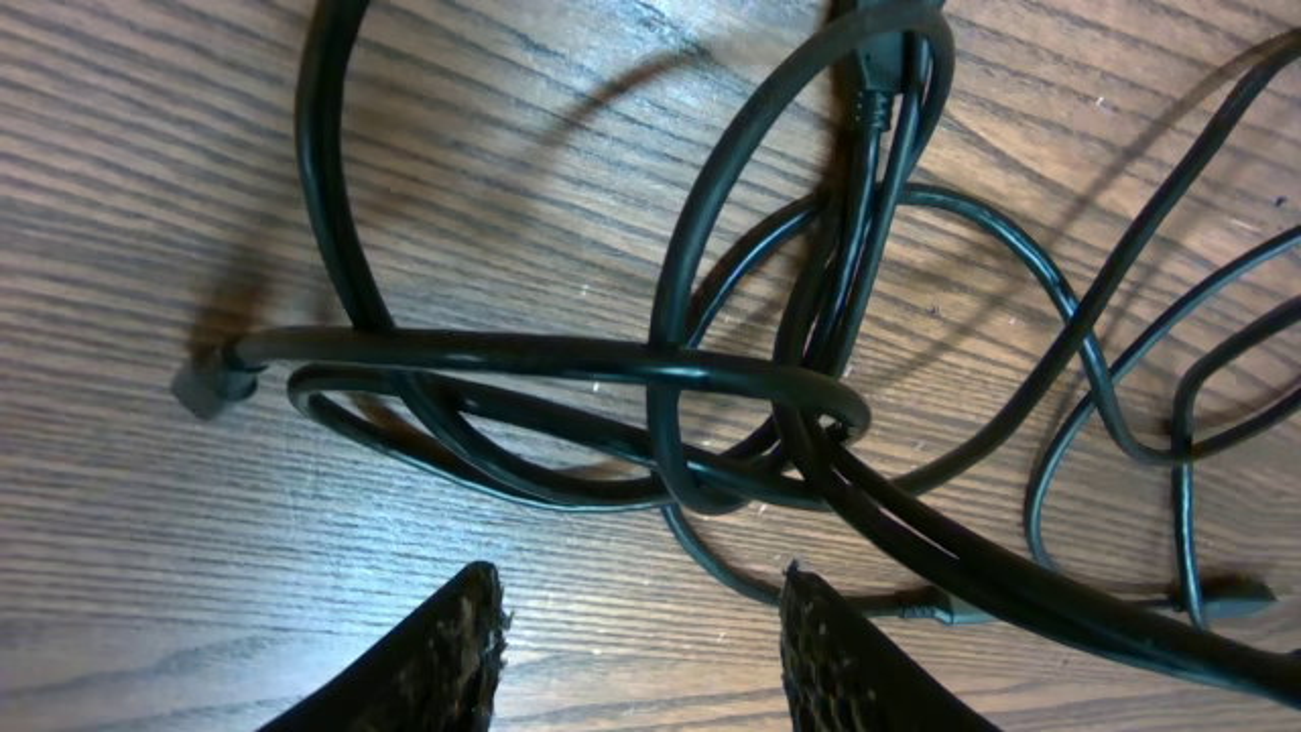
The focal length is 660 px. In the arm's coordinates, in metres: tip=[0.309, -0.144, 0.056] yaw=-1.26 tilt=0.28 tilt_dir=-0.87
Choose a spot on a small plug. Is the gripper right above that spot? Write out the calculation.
Small plug: pixel (204, 383)
Spot straight below the gripper: (577, 418)
Offset right in the picture ≈ -0.075 m
Offset up in the picture ≈ 0.016 m
Picture right, in the arm's axes = (cos(yaw), sin(yaw)) = (cos(-1.26), sin(-1.26)) = (0.306, -0.952)
Picture up, in the arm's axes = (-sin(yaw), cos(yaw)) = (0.952, 0.306)
Move = offset right * picture right + offset up * picture up = -0.075 * (0.306, -0.952) + 0.016 * (0.952, 0.306) = (-0.008, 0.076) m
New position = tip + move = (0.309, -0.144) + (-0.008, 0.076) = (0.301, -0.068) m
Distance to move = sqrt((-0.008)^2 + 0.076^2) = 0.076 m
Lined up (within 0.02 m)? 0.076 >= 0.02, so no
